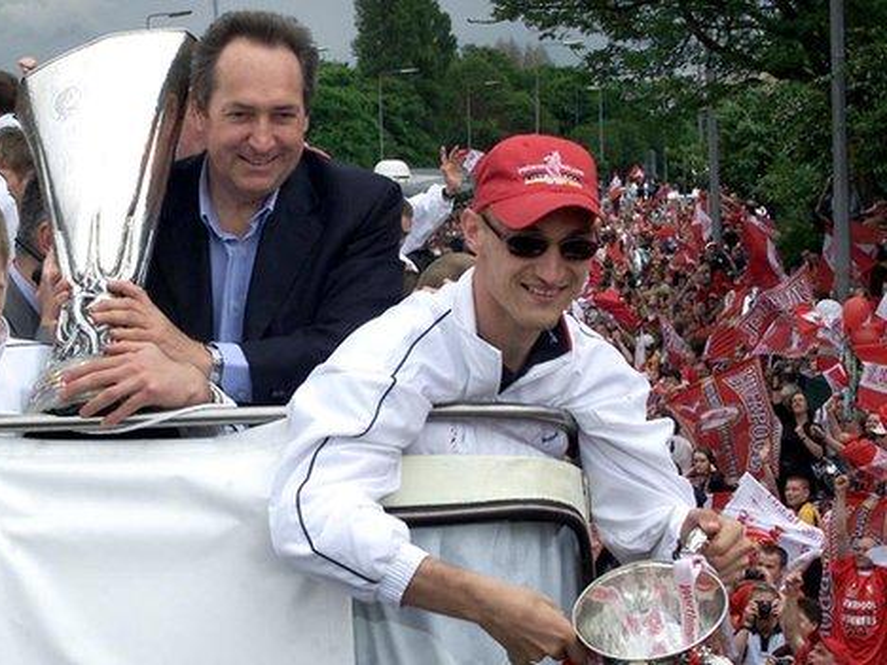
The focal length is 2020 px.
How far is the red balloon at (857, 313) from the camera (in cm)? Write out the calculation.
Endpoints: (857, 294), (857, 332)
Real size ≈ 25.1 cm
Apparent size = 332 - 294 = 38 px
Depth = focal length · real size / apparent size = 2020 · 25.1 / 38 = 1334.3 cm
